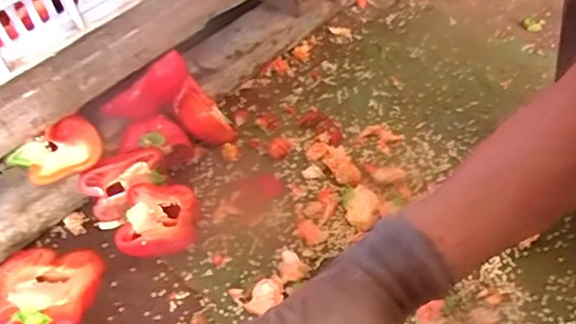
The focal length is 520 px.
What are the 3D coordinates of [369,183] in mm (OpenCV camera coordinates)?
(95, 24, 596)

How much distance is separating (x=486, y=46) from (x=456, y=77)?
9.2 cm

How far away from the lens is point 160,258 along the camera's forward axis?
554 mm

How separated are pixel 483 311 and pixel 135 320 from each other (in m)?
0.34

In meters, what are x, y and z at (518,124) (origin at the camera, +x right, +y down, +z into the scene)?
(0.151, -0.024, 0.334)

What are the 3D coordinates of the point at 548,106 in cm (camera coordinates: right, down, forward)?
(16.7, -3.5, 32.6)

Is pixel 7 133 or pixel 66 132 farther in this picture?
pixel 66 132

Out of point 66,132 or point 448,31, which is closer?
point 66,132

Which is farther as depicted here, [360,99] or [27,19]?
[360,99]

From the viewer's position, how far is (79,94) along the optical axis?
53.4cm

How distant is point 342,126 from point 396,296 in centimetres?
36.8

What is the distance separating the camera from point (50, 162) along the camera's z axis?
21.69 inches

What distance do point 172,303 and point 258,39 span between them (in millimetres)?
369

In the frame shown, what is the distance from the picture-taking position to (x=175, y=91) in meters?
0.61

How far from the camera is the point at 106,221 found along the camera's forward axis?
1.946 ft

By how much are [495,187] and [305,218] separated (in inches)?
10.74

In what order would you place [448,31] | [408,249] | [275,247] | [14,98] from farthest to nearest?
[448,31], [275,247], [14,98], [408,249]

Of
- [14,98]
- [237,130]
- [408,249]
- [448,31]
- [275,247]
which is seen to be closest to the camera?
[408,249]

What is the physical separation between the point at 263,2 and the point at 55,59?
0.32m

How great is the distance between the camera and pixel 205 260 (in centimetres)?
54.1

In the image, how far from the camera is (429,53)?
75.0 cm

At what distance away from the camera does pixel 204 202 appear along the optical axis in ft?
1.97

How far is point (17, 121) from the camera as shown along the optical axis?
503 millimetres
